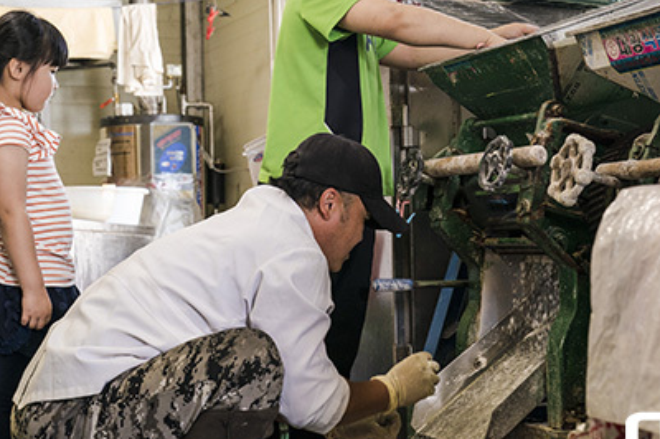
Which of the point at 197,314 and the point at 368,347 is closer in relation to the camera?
the point at 197,314

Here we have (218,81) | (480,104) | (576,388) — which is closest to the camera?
(576,388)

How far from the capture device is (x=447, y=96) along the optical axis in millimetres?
3204

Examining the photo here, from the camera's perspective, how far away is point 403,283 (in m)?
2.90

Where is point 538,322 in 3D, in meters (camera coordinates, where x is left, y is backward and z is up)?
(-0.56, -2.78, -0.28)

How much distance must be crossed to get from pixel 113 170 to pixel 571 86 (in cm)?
545

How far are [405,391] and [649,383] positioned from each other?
4.19ft

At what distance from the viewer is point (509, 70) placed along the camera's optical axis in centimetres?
267

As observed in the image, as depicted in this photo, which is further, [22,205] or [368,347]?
[368,347]

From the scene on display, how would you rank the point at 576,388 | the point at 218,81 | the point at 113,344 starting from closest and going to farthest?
the point at 113,344 → the point at 576,388 → the point at 218,81

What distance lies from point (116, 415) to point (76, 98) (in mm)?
6638

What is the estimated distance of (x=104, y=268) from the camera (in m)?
5.40

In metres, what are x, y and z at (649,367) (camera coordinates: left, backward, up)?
(-0.36, -1.18, -0.17)

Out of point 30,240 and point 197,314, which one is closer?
point 197,314

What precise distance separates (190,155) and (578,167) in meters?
5.47

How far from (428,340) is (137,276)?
1279 mm

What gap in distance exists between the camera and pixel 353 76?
9.06 feet

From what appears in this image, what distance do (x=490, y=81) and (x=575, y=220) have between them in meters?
0.49

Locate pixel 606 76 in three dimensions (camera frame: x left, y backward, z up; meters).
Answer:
(-0.60, -2.26, 0.31)

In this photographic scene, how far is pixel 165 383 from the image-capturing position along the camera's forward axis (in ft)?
6.67

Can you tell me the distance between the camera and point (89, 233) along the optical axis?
207 inches

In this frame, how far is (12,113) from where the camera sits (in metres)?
2.61

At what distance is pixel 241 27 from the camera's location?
25.8 feet
